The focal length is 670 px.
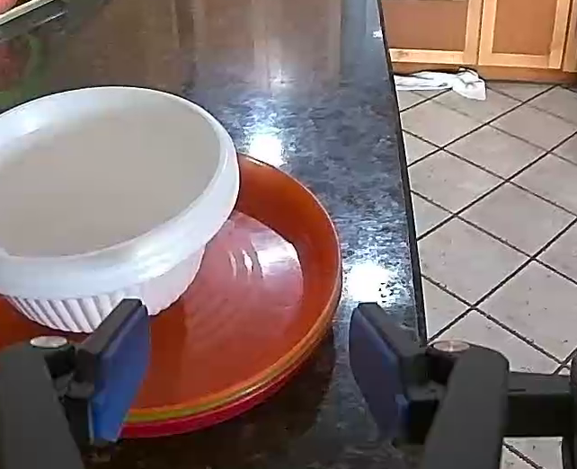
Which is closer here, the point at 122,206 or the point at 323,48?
the point at 122,206

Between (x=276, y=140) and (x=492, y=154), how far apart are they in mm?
2071

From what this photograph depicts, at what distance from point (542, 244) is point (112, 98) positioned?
185.6cm

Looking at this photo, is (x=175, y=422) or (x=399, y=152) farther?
(x=399, y=152)

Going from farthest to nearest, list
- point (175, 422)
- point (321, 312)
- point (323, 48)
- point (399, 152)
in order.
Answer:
point (323, 48) > point (399, 152) > point (321, 312) > point (175, 422)

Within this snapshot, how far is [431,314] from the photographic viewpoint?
174.2 centimetres

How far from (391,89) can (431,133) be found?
6.756 feet

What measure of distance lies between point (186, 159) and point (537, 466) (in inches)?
51.09

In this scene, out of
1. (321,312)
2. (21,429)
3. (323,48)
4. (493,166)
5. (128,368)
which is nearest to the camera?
(21,429)

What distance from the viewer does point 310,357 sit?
306 millimetres

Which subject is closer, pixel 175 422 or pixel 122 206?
pixel 175 422

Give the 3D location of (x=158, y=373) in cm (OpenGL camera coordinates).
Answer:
(-5.6, -6.2, -28.7)

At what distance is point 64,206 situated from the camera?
29.6cm

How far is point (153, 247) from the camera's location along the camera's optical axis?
9.40 inches

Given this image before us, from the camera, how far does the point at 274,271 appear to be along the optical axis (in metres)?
0.33

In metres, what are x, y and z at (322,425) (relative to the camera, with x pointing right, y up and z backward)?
(0.014, -0.081, -0.275)

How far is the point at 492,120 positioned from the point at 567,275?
3.056 feet

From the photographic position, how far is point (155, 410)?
9.77 inches

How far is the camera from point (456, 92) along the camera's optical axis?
277.7 cm

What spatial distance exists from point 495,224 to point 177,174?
6.205 feet

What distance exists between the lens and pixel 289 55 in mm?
586

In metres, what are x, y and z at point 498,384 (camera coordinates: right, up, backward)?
(0.027, -0.020, -0.084)

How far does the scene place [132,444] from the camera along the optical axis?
0.869ft
